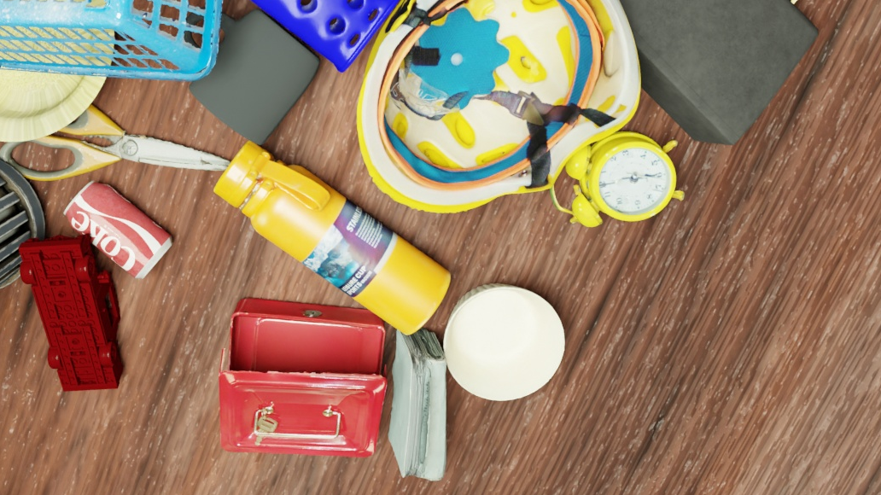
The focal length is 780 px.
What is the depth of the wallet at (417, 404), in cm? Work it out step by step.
Opposite edges: (422, 328), (419, 478)
Actual size across the view ≈ 14.8 cm
Size in the image = √((422 - 419)² + (478 - 328)²) = 150 px
Distance from the camera = focal length × actual size / size in the image = 780 × 14.8 / 150 = 77.0 cm
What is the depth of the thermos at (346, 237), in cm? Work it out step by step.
Opposite edges: (229, 163), (436, 310)
Actual size across the view ≈ 24.0 cm
Size in the image = √((436 - 229)² + (310 - 163)²) = 254 px
Distance from the camera = focal length × actual size / size in the image = 780 × 24.0 / 254 = 73.7 cm
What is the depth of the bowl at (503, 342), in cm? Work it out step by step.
Opposite edges: (442, 342), (564, 342)
Actual size across the view ≈ 12.0 cm
Size in the image = 564 - 442 = 122 px
Distance from the camera = focal length × actual size / size in the image = 780 × 12.0 / 122 = 76.7 cm
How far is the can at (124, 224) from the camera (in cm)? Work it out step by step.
Opposite edges: (76, 194), (158, 261)
Actual size across the view ≈ 10.3 cm
Size in the image = √((158 - 76)² + (261 - 194)²) = 106 px
Distance from the camera = focal length × actual size / size in the image = 780 × 10.3 / 106 = 75.8 cm
